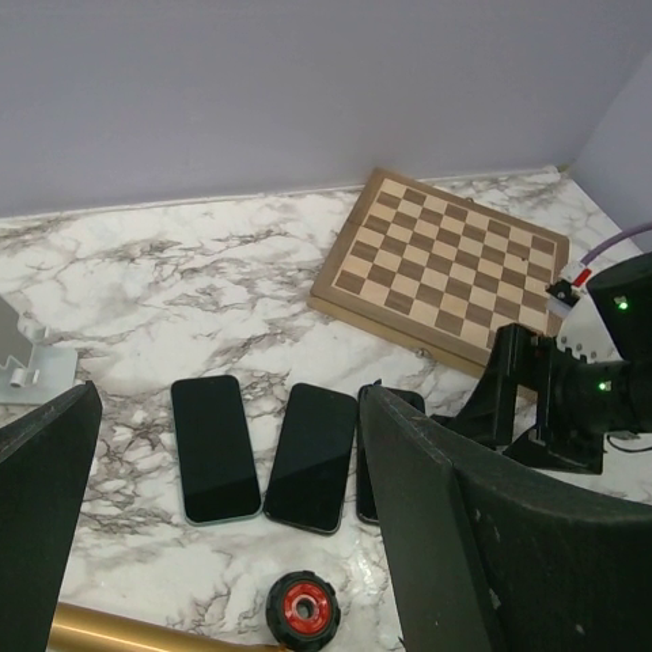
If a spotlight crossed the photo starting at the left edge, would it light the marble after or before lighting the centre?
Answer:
before
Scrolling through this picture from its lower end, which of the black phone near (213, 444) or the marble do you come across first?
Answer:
the black phone
